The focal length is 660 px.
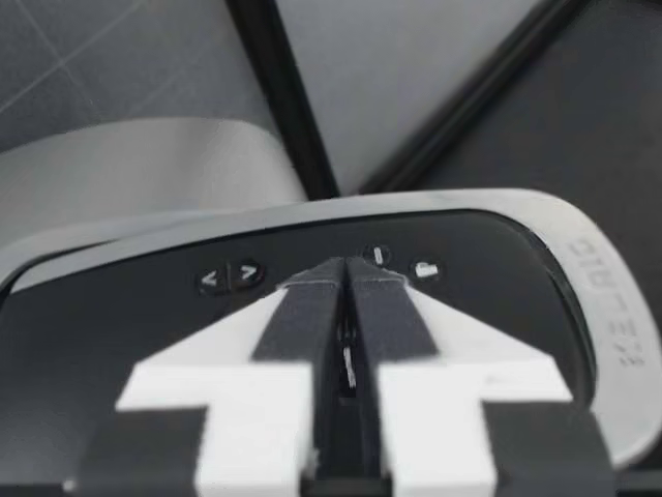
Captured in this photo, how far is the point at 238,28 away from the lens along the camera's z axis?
1.211 ft

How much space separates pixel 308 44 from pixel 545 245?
0.801 ft

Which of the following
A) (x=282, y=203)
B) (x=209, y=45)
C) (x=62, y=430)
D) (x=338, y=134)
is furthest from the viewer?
(x=338, y=134)

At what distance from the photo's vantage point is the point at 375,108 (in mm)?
497

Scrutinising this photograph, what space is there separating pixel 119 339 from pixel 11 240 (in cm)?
6.9

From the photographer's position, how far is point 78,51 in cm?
31.1

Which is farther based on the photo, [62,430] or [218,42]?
[218,42]

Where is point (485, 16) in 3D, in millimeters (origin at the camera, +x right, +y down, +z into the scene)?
(113, -193, 555)

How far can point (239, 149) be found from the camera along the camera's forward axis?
260 mm

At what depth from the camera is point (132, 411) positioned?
6.2cm

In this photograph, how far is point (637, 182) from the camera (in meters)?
0.53

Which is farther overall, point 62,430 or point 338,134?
point 338,134

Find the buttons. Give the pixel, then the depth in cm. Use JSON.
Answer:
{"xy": [229, 278], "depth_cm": 20.3}

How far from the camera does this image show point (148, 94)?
35.4 cm

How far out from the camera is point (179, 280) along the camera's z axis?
20.6cm

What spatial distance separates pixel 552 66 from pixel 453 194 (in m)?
0.43

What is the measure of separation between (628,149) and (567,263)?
0.38m

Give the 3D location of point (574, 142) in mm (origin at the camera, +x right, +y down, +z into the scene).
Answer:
(188, -87, 556)
